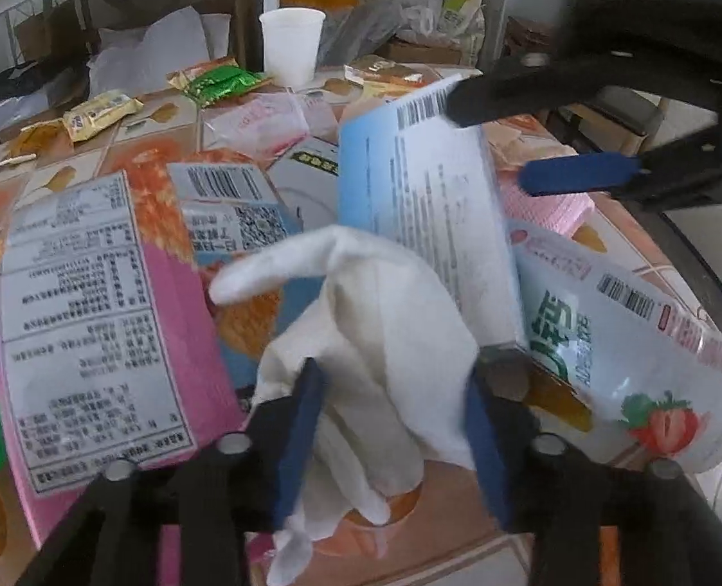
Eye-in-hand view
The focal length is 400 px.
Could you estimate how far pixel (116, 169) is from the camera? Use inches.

Looks like 11.1 in.

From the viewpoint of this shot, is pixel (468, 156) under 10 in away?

yes

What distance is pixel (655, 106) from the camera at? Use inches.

Roughly 28.9 in from the viewpoint.

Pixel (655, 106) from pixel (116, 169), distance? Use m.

Roughly 1.143 m.

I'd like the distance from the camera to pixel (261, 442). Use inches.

Depth: 3.2 in.

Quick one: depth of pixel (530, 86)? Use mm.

94 mm, roughly.

